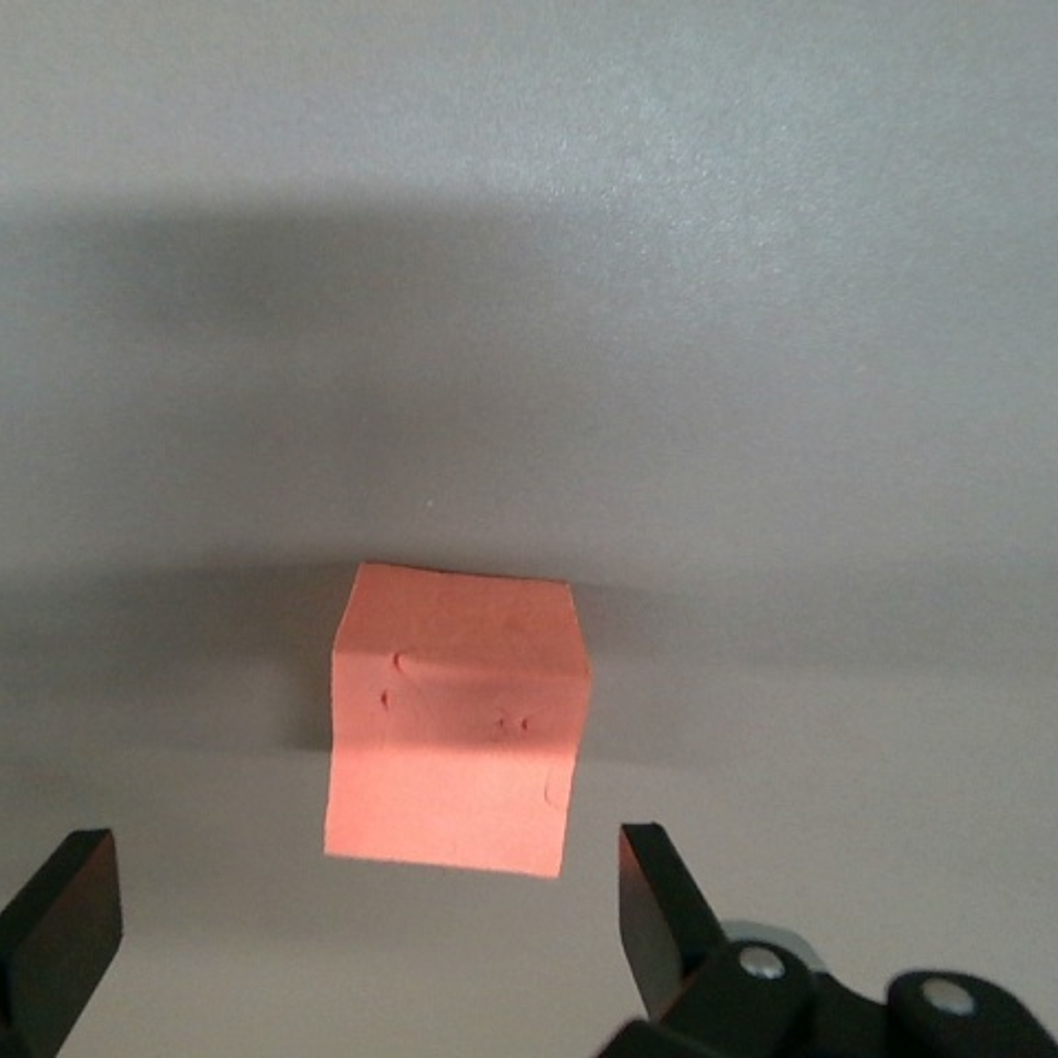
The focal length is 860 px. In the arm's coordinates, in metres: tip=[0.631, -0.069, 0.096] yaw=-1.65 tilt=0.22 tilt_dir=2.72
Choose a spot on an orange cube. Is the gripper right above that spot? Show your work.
Orange cube: at (452, 719)
Where the gripper would land: (397, 700)
Gap right in the image ≈ 0.014 m
Gap up in the image ≈ -0.005 m
Image right, in the arm's axes = (cos(yaw), sin(yaw)) = (cos(-1.65), sin(-1.65)) = (-0.079, -0.997)
Image up, in the arm's axes = (-sin(yaw), cos(yaw)) = (0.997, -0.079)
Move = gap right × image right + gap up × image up = 0.014 × (-0.079, -0.997) + (-0.005) × (0.997, -0.079) = (-0.006, -0.014) m
New position = tip + move = (0.631, -0.069) + (-0.006, -0.014) = (0.625, -0.083) m
Length of the move = √((-0.006)² + (-0.014)²) = 0.015 m
Lined up (within 0.02 m)? 0.015 < 0.02, so yes
